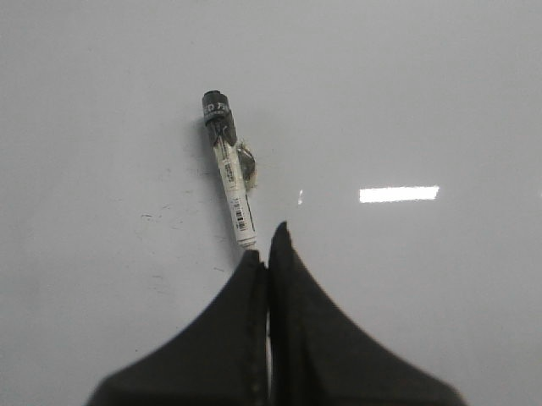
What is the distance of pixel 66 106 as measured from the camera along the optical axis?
332 millimetres

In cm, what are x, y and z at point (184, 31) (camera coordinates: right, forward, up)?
(-7.1, 34.0, 12.4)

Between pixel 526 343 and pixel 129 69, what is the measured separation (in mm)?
376

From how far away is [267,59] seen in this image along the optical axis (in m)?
0.34

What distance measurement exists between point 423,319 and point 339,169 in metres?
0.13

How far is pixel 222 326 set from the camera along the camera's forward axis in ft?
0.26

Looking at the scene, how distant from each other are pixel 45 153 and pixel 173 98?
10.8cm

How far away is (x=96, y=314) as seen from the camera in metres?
0.32

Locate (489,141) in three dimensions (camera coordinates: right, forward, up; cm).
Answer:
(17.3, 33.3, 3.4)

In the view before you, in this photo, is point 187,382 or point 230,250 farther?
point 230,250

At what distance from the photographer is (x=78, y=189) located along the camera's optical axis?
0.33m

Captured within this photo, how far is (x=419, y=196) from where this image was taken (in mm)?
329

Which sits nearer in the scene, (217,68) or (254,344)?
(254,344)

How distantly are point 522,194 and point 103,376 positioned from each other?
1.152ft

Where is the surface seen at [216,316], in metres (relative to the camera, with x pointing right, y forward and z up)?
(-0.011, 0.083, -0.027)

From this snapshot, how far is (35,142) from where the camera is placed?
1.080 feet

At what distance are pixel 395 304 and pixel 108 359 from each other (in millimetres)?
223

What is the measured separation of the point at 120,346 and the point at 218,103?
7.77 inches

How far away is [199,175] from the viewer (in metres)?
0.33

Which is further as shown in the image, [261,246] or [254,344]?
[261,246]

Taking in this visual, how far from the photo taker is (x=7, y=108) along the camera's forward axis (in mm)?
331
